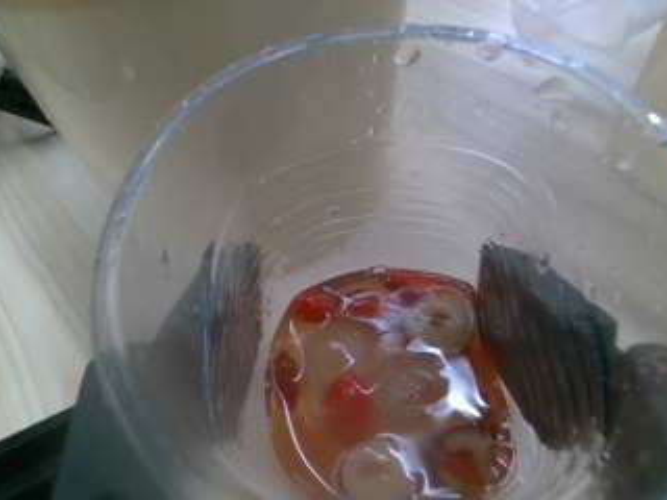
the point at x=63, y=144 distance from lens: 27 cm
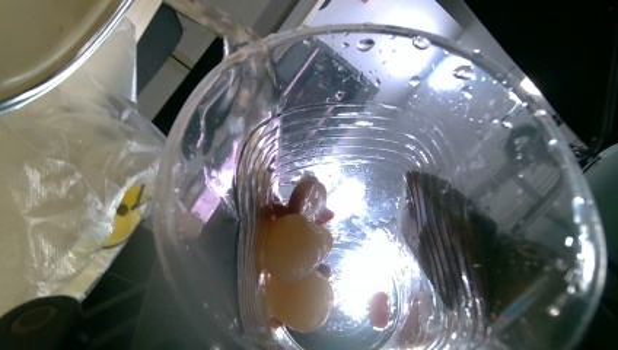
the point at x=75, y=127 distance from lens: 17 cm
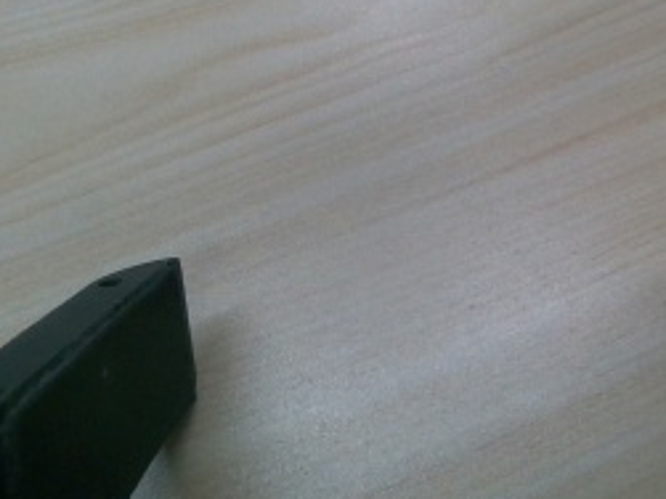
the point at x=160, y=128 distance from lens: 14 cm
